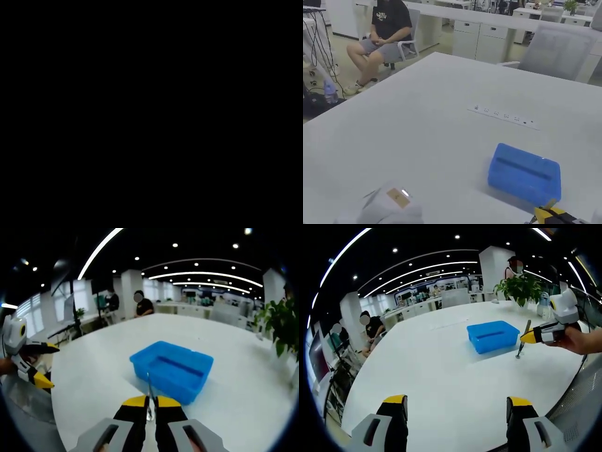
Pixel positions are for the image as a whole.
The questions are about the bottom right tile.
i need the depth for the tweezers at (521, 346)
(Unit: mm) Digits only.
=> 243
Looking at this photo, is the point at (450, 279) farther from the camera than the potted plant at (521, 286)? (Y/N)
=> Y.
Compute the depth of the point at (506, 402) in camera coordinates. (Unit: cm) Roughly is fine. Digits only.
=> 17
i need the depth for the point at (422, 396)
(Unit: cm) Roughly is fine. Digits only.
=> 22
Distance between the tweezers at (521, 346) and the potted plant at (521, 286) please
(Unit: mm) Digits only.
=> 509
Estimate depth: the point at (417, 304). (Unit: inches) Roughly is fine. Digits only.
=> 91
